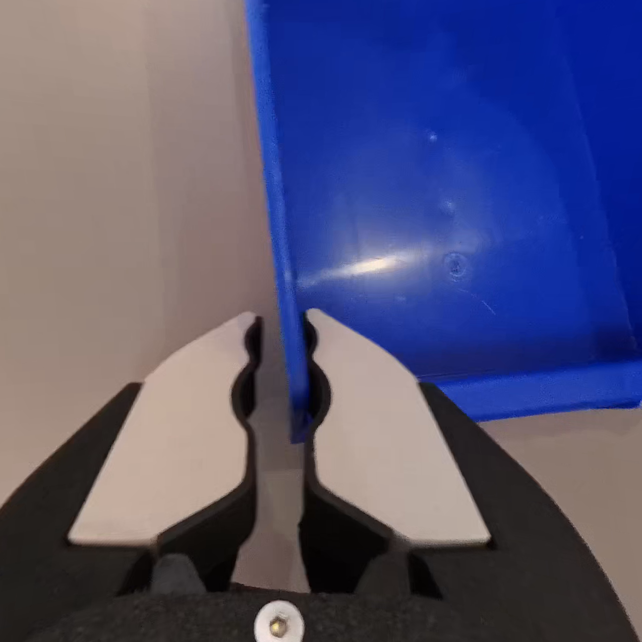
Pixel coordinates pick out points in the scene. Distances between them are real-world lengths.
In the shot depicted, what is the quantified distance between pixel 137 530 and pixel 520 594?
0.185ft

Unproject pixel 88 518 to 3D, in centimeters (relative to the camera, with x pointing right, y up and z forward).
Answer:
(-3.8, -3.2, 6.0)

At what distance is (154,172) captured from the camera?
7.98 inches

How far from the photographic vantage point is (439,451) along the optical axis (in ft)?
0.256

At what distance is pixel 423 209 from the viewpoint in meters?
0.224

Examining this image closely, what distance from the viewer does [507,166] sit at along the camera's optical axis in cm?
23.9

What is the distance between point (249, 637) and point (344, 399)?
0.166 ft

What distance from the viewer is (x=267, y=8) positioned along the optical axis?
231 millimetres

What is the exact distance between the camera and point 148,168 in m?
0.202

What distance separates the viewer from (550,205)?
9.39 inches

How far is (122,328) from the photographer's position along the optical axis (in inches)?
7.22

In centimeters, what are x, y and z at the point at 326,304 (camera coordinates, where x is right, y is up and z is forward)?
(0.1, 0.7, 20.2)

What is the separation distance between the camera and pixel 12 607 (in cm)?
4.8

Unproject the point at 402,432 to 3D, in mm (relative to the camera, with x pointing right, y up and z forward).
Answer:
(16, -23, 82)
